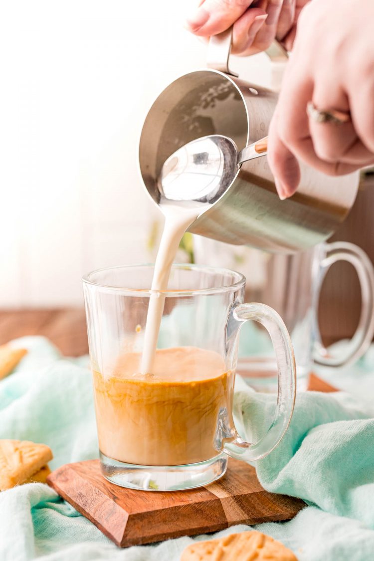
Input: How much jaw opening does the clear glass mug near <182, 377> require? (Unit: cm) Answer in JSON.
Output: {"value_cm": 11.0}
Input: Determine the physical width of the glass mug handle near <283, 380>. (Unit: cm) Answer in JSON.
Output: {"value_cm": 3.4}
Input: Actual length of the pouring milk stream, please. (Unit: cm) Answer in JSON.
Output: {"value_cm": 8.9}
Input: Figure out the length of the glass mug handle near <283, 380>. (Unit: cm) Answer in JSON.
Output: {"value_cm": 7.4}
